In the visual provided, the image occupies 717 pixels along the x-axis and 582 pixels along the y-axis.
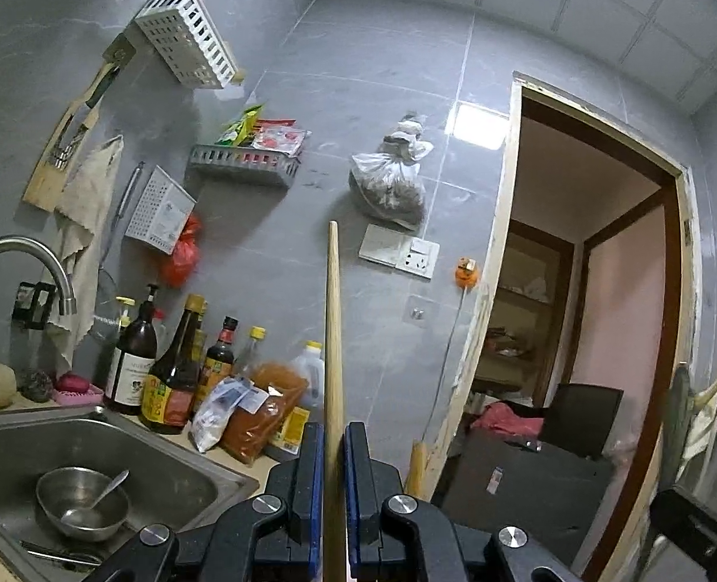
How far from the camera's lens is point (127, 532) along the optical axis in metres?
0.40

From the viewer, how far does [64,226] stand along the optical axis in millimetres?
456

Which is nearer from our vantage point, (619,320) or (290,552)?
(290,552)

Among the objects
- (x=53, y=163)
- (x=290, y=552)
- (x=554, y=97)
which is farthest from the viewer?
(x=554, y=97)

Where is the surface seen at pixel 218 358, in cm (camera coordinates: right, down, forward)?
(-29.8, 13.9, 72.1)

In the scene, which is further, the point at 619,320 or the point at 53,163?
the point at 619,320

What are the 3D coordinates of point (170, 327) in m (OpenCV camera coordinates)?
(-0.454, 0.079, 0.787)

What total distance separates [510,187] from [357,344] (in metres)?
0.56

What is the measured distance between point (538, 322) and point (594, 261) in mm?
529

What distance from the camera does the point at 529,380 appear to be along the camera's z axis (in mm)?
1965

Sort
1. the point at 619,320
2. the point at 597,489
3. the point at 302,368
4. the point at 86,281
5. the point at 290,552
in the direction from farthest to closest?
the point at 619,320 > the point at 597,489 > the point at 302,368 > the point at 86,281 > the point at 290,552

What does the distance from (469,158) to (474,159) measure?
0.02 m

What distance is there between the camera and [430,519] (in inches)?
2.70

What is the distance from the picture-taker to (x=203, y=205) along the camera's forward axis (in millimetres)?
870

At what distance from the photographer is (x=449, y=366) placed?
0.77m

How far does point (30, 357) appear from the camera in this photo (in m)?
0.43

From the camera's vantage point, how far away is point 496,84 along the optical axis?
3.046ft

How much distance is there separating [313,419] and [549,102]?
1.17 m

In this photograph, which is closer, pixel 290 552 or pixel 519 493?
pixel 290 552

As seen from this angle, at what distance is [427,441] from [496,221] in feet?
1.78

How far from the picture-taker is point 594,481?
100.7 centimetres

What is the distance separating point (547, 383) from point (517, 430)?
0.41 meters

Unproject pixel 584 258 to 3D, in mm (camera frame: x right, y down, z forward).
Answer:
(1393, -243, 1916)
